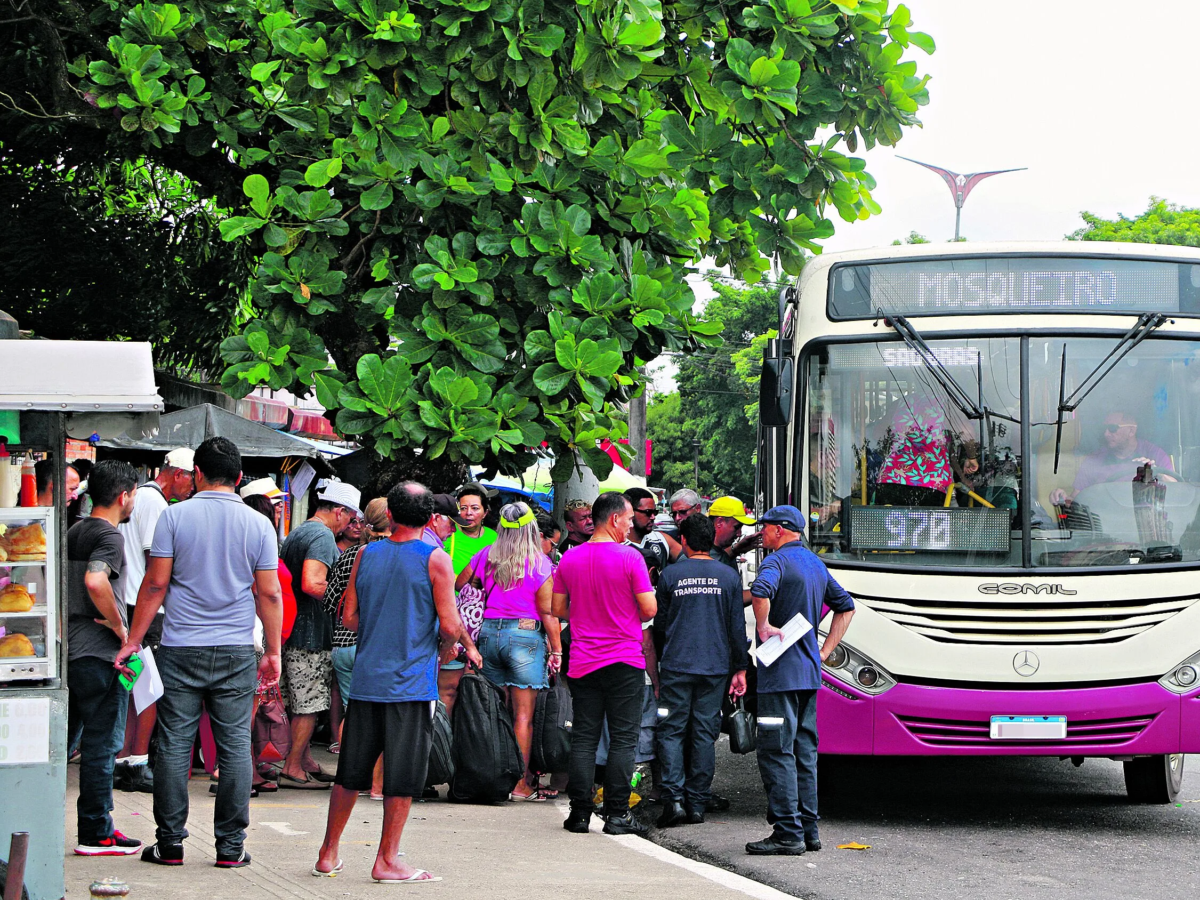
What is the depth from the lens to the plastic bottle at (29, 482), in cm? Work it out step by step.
Edges: (29, 451), (29, 506)
Physical size across the view ≈ 36.0 cm
Apparent size = 506 − 451 = 55 px
Focal length ≈ 1510 px
Depth = focal length × physical size / apparent size = 1510 × 36.0 / 55 = 988.4 cm
